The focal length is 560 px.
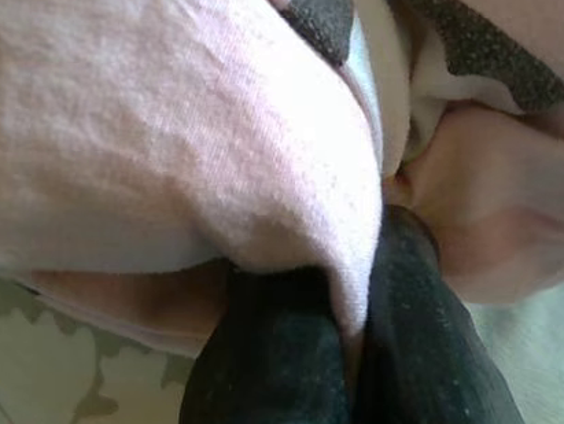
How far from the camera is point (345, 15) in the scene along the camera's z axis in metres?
0.068

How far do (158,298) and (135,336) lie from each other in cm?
2.1

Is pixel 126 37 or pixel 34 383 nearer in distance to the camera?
pixel 126 37

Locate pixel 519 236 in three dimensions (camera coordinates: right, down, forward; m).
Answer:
(0.041, 0.004, 0.094)

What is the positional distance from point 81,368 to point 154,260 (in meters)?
0.087

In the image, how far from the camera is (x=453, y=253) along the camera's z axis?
0.318 feet

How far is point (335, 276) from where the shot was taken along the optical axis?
61 mm

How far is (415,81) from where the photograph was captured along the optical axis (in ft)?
0.271

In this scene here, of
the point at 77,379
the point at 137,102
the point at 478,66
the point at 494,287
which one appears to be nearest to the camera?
the point at 137,102

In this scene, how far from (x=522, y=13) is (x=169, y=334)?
7.4cm

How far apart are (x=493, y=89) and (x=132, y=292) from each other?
0.210ft

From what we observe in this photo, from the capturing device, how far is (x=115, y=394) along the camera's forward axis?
0.436 ft

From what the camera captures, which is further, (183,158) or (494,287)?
(494,287)

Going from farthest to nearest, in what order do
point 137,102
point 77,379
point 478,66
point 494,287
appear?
point 77,379
point 494,287
point 478,66
point 137,102

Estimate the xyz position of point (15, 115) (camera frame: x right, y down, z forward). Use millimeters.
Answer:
(-27, -10, 54)

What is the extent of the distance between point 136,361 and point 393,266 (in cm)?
8.3

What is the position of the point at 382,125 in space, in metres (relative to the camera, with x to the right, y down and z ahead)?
(0.014, -0.012, 0.078)

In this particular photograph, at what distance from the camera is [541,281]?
0.342ft

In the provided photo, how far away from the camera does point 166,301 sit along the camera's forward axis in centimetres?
9.0

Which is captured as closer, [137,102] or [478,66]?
[137,102]

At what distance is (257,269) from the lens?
0.060 m

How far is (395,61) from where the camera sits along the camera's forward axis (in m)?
0.078

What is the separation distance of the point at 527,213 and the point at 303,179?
2.05 inches
